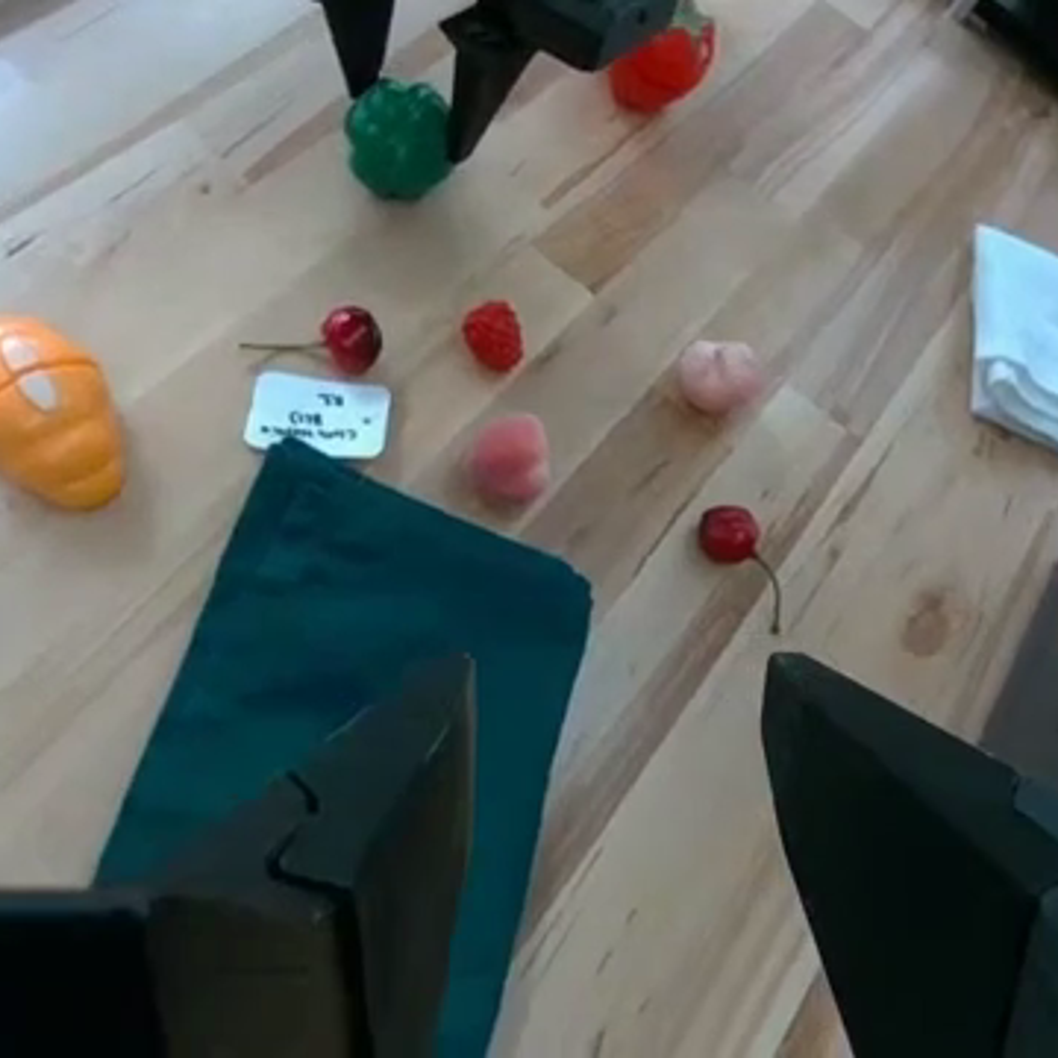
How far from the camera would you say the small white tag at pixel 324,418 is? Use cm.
approximately 35.5 cm
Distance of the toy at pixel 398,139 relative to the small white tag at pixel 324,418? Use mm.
approximately 119 mm
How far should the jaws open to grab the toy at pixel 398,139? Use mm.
approximately 39 mm
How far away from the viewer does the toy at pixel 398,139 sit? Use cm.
approximately 37.8 cm
